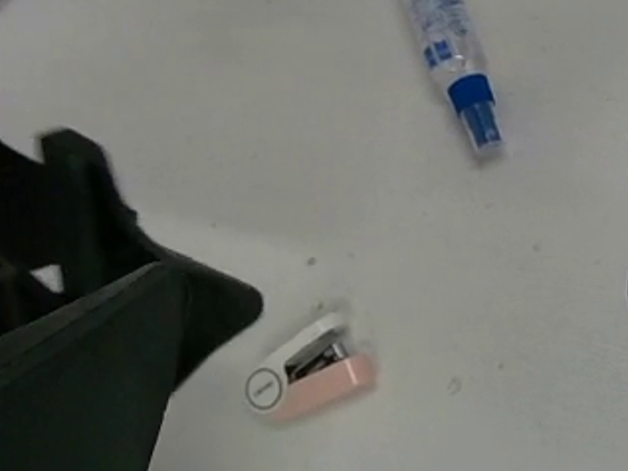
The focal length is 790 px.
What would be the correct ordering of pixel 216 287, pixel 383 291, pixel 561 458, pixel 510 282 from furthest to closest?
pixel 383 291
pixel 510 282
pixel 561 458
pixel 216 287

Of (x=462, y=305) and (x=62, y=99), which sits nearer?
(x=462, y=305)

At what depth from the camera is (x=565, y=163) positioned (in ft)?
1.315

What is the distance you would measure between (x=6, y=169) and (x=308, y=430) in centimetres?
24.6

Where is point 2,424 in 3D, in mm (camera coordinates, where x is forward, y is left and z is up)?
(96, 34, -21)

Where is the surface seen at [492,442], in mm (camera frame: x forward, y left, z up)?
(394, -90, -104)

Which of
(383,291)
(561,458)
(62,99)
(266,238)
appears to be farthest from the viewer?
(62,99)

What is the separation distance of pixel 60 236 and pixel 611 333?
0.866ft

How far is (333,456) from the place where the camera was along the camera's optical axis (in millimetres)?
429

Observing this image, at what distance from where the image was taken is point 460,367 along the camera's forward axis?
1.337ft

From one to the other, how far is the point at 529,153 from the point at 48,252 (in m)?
0.259

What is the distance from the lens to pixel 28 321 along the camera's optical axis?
265 millimetres

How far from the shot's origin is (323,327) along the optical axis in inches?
16.50

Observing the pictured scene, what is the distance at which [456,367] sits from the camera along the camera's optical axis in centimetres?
40.9

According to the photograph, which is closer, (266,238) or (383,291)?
(383,291)

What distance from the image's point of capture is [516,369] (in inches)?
15.55

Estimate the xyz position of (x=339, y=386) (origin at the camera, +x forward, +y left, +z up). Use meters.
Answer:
(0.412, -0.015, -0.077)

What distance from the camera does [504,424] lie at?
39.3 cm

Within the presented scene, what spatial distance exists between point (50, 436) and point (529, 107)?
356 millimetres

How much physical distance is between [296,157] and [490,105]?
0.124 meters

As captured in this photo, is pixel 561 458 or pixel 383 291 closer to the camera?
pixel 561 458

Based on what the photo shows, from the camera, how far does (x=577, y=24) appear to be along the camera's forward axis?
0.410m

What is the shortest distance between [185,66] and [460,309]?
24.4 cm
